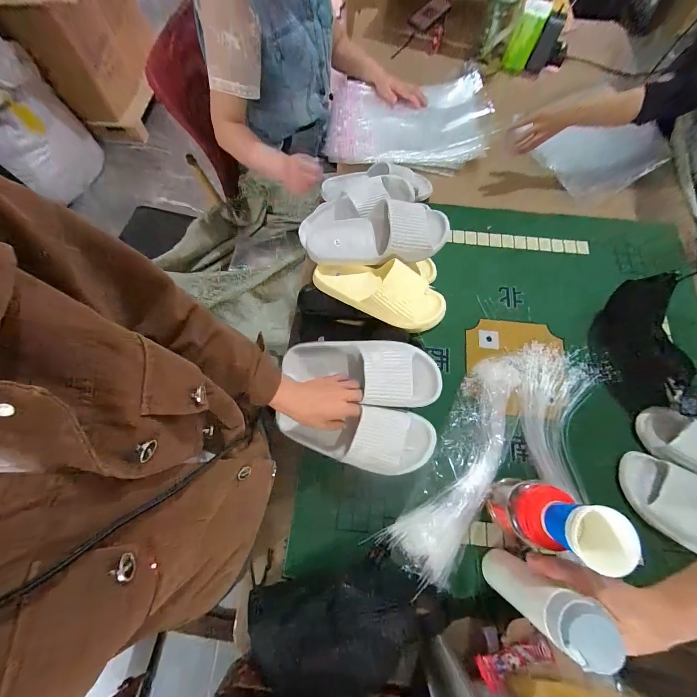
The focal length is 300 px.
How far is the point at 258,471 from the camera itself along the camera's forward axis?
389mm

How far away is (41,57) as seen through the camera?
1534mm

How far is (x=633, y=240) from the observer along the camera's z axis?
2.482 ft

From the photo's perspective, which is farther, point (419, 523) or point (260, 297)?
point (260, 297)

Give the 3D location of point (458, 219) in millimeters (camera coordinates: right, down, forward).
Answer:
(308, -362, 843)

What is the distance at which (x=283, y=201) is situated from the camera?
1.014m

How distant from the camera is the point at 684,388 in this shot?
0.601 m

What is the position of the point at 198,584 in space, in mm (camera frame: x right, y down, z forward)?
(-153, 239, 307)

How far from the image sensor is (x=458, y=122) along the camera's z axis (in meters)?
0.928

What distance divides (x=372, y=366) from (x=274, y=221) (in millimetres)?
804

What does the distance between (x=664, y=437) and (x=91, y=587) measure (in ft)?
2.849

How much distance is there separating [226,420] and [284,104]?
101.2cm

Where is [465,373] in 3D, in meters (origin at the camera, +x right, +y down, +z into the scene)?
(0.255, 0.054, 0.659)

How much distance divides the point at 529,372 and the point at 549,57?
120.7 centimetres

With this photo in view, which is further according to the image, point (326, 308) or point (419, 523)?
point (326, 308)

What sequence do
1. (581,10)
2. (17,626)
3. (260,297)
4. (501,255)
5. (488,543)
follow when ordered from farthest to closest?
(581,10)
(260,297)
(501,255)
(488,543)
(17,626)

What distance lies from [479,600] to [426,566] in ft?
0.413

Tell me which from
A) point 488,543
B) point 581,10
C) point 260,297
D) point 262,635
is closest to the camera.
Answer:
point 262,635

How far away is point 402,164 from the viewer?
0.875m

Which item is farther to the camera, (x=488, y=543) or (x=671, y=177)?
(x=671, y=177)

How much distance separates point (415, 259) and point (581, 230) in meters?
0.544

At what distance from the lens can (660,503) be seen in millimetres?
548

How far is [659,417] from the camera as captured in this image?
60.3cm
